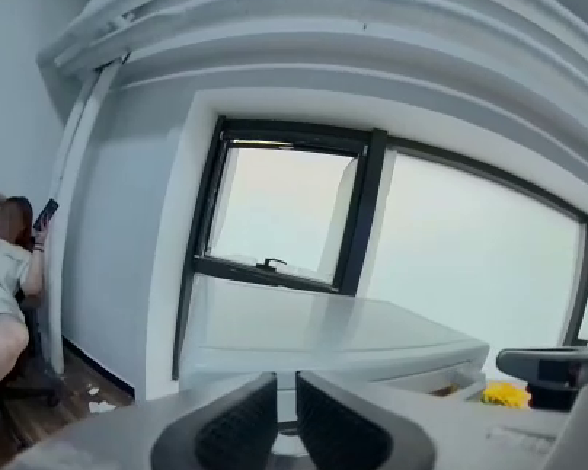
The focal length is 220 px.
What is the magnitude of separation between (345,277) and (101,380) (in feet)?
5.38

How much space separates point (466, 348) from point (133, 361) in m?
1.44

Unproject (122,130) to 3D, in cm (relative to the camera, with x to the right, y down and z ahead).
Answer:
(-101.4, -66.5, 106.4)

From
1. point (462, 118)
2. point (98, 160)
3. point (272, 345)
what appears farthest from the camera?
point (98, 160)

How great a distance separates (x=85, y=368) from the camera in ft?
3.07

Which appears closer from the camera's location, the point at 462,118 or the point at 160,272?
the point at 462,118

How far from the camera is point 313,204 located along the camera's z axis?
1.19 meters

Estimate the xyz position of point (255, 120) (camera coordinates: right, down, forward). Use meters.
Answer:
(-0.219, -0.685, 1.226)

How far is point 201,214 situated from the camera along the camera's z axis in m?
1.21

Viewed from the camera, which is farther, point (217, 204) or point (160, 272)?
point (217, 204)

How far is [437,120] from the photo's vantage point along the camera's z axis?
85.1cm

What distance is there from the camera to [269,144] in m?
1.20

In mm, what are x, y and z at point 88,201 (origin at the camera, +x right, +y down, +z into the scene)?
(-1291, -249, 1067)

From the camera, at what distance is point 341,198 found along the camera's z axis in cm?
114.5

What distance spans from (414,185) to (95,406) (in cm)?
215.2

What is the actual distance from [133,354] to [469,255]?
1936 mm

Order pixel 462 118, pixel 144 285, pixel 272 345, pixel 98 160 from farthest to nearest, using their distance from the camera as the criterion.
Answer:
pixel 98 160
pixel 144 285
pixel 462 118
pixel 272 345

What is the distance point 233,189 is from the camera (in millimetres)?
1272

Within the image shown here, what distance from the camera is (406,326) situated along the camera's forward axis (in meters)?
0.29

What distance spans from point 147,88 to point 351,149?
49.76 inches

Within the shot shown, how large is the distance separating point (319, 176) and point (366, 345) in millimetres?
1082

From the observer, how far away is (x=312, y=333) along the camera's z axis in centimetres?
20.6

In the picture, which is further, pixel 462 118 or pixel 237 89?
pixel 237 89
